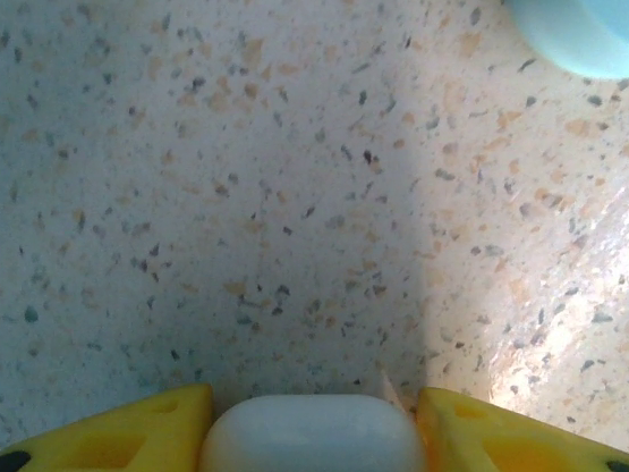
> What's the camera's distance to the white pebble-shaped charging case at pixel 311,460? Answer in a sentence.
The depth of the white pebble-shaped charging case at pixel 311,460 is 6.9 centimetres.
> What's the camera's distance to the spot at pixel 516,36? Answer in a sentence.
The depth of the spot at pixel 516,36 is 7.7 centimetres.
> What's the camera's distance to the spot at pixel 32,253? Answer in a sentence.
The depth of the spot at pixel 32,253 is 8.8 centimetres.
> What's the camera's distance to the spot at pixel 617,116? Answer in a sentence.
The depth of the spot at pixel 617,116 is 7.9 centimetres.
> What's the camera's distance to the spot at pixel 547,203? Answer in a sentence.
The depth of the spot at pixel 547,203 is 8.3 centimetres.
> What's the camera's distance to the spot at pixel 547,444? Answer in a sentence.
The depth of the spot at pixel 547,444 is 6.4 centimetres.
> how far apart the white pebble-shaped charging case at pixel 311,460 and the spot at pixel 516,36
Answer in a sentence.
The Euclidean distance from the white pebble-shaped charging case at pixel 311,460 to the spot at pixel 516,36 measures 7.9 centimetres.
